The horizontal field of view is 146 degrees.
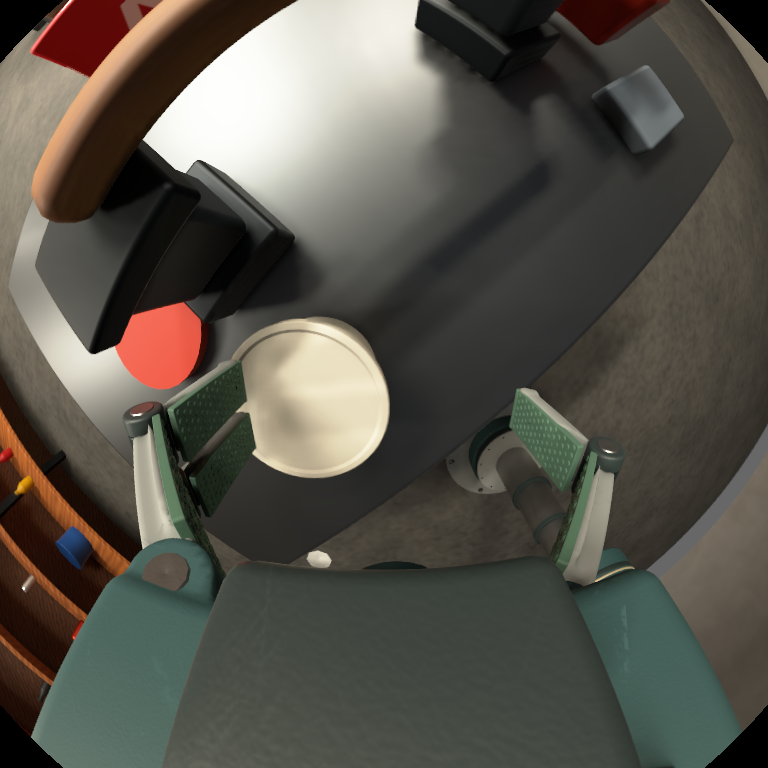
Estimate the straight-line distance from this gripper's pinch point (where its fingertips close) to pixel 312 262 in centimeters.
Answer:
13.6

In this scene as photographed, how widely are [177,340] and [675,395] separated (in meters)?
2.31

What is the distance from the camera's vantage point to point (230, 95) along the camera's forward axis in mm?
160

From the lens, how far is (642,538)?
1817 millimetres

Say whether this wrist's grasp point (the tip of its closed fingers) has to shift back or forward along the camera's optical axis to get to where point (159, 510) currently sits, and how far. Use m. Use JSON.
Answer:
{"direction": "back", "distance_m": 0.118}

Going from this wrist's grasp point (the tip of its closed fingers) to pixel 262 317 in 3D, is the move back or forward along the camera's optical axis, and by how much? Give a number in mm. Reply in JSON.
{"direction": "forward", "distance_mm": 66}

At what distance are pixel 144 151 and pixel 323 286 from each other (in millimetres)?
173

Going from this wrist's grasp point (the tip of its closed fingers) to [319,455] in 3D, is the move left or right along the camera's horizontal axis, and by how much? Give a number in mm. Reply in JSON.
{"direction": "left", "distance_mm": 44}

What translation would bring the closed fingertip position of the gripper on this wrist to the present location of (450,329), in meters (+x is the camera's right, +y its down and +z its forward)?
(0.058, -0.061, 0.073)

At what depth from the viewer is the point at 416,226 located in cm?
21.7

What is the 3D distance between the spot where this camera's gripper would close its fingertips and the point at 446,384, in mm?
108

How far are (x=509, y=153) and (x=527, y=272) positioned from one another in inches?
4.34

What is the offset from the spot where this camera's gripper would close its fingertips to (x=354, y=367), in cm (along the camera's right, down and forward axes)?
(-1.6, -2.5, 0.7)

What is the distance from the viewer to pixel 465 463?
4.345ft

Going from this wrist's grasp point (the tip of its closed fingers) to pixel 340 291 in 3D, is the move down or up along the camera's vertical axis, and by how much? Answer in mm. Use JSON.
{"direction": "up", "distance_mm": 90}

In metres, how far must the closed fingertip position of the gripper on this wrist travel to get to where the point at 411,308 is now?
0.10

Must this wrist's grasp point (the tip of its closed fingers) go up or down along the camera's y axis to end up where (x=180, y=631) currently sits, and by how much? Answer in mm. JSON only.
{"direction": "down", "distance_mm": 22}

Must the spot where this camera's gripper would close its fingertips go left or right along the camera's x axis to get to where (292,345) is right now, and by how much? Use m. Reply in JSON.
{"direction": "left", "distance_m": 0.054}

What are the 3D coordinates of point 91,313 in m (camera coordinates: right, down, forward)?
(-0.130, -0.031, 0.086)

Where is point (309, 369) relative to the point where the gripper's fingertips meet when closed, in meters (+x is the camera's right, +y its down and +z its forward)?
(-0.044, -0.023, 0.007)
